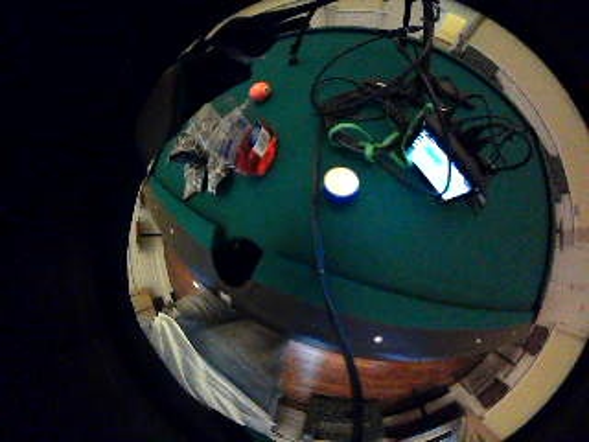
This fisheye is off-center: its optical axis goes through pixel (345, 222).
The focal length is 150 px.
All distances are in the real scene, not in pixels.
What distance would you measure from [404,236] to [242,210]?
0.977 feet

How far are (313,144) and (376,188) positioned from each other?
0.144m

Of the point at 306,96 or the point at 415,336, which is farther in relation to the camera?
the point at 306,96

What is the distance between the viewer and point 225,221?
249mm

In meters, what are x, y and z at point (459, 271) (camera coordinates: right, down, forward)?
(0.204, 0.087, 0.210)

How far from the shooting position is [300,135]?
26.0 centimetres

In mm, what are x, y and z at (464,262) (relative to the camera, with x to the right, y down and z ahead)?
(216, 72, 211)

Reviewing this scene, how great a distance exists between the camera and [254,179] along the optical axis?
25.5 cm

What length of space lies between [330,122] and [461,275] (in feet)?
1.243

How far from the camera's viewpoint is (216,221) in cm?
25.1

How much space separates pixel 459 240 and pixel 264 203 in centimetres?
35.7

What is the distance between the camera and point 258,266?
218mm

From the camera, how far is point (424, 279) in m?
0.216

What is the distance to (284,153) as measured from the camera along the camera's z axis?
257 millimetres

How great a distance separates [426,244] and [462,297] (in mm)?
138

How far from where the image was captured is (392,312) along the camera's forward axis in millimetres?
195

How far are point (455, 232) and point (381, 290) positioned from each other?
0.163 m

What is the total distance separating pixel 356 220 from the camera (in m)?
0.235

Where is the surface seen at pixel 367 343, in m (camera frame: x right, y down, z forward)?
(0.037, 0.207, 0.203)
